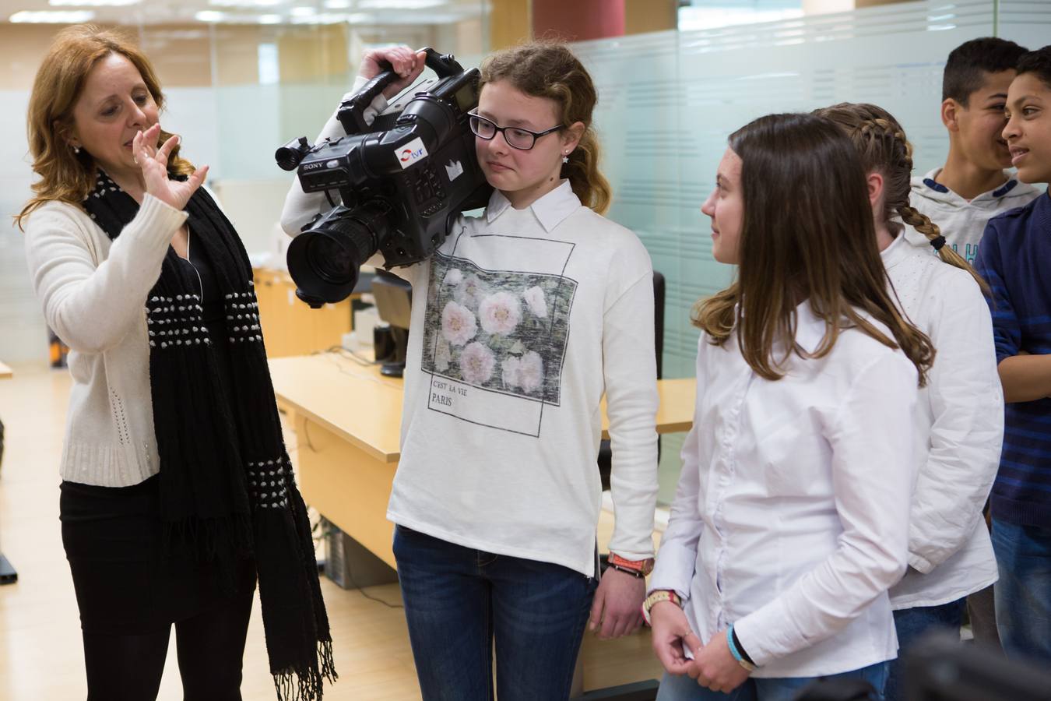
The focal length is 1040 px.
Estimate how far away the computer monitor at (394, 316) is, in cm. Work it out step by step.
Edge pixels: (391, 272), (391, 377)
Real size ≈ 34.3 cm
Size in the image = 377 - 272 = 105 px
Distance from the camera = focal length * real size / size in the image = 1040 * 34.3 / 105 = 339.7 cm
